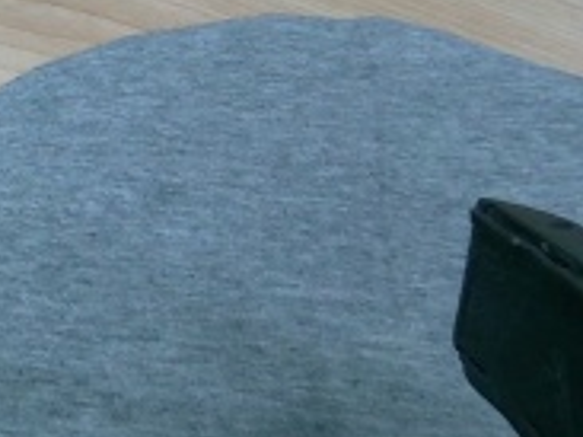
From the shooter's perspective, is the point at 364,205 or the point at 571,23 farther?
the point at 571,23

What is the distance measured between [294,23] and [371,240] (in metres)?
0.060

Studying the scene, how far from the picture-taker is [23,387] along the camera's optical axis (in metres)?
0.126

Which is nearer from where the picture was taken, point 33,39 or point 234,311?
point 234,311

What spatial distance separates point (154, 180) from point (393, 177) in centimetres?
5.3

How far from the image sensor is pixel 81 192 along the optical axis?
0.146 metres

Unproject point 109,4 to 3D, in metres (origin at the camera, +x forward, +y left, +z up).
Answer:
(0.179, 0.048, 0.057)

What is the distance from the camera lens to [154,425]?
128 mm

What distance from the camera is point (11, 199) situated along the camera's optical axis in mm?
141

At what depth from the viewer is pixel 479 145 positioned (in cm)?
16.7

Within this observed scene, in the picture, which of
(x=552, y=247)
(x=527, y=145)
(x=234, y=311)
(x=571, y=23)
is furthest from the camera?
(x=571, y=23)

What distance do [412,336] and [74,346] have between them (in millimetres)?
66

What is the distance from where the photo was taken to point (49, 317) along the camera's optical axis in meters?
0.133

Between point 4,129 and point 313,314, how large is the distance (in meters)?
0.079

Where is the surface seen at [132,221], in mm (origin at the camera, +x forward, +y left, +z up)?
(145, 34, -1)

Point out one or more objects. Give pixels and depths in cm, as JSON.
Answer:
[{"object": "grey cloth", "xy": [230, 288], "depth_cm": 14.3}]

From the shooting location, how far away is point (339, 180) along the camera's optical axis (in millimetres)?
158

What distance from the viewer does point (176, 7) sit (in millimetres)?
182
